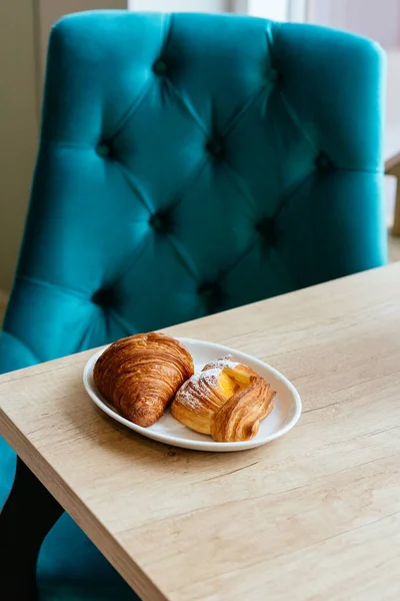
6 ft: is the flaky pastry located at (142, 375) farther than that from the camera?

No

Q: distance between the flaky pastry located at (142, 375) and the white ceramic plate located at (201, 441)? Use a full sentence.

From the flaky pastry located at (142, 375) to the white ceramic plate located at (201, 441) it is 0.3 ft.

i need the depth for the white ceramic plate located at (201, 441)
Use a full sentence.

The estimated depth of the white ceramic plate located at (201, 441) from the camera is 4.4 ft.

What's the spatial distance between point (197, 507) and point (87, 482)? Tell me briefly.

Between point (197, 507) and point (87, 482), the distance is 0.4 ft.

